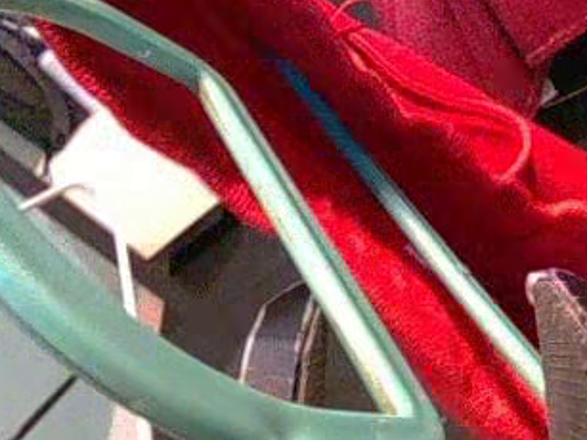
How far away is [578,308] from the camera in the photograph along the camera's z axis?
0.302 feet

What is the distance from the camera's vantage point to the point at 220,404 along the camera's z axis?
0.069 metres

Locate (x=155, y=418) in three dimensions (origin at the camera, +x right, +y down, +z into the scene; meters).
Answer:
(-0.011, 0.017, 0.068)

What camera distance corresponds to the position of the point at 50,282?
0.065 m

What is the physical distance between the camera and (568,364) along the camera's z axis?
3.55 inches

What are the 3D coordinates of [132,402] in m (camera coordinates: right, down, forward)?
(-0.013, 0.015, 0.067)

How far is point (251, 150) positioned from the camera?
4.94 inches

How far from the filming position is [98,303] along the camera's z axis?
0.067 meters

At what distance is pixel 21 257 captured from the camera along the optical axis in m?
0.065

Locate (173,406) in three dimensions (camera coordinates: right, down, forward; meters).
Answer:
(-0.010, 0.016, 0.067)

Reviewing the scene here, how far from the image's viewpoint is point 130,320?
0.068 m

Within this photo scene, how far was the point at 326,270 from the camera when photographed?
11.4 cm
